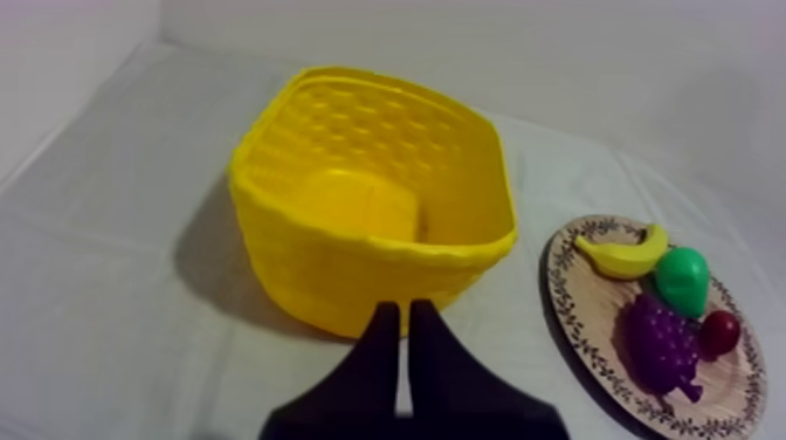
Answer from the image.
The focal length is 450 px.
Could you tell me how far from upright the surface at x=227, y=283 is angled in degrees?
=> 90°
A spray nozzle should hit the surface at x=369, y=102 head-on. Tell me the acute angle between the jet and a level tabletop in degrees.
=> 3°
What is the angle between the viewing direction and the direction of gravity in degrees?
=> 51°
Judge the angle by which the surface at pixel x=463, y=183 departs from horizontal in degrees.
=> 77°
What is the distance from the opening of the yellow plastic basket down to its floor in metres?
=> 0.11 m
